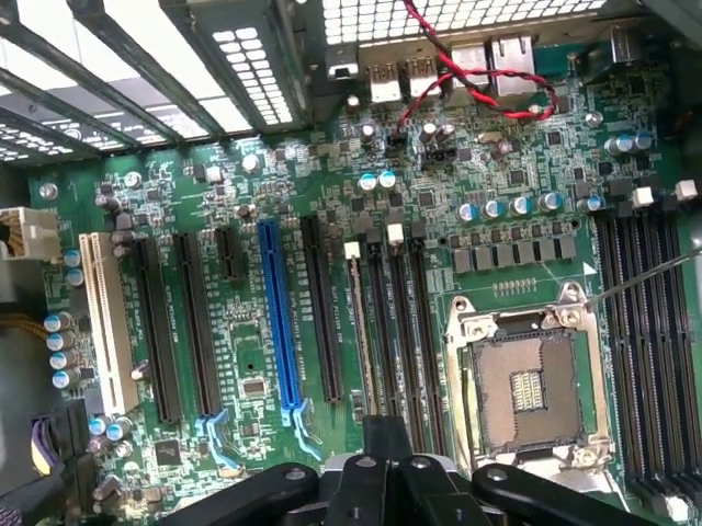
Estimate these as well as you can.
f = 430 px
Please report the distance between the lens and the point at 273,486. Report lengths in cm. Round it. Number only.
9
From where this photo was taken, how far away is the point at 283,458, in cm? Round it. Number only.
21
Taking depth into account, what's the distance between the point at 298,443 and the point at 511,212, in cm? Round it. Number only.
16
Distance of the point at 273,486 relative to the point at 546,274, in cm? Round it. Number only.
17
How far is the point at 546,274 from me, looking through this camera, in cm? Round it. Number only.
21
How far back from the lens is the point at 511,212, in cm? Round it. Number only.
21
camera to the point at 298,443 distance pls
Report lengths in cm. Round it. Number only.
21
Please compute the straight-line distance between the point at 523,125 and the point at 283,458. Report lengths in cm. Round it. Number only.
20
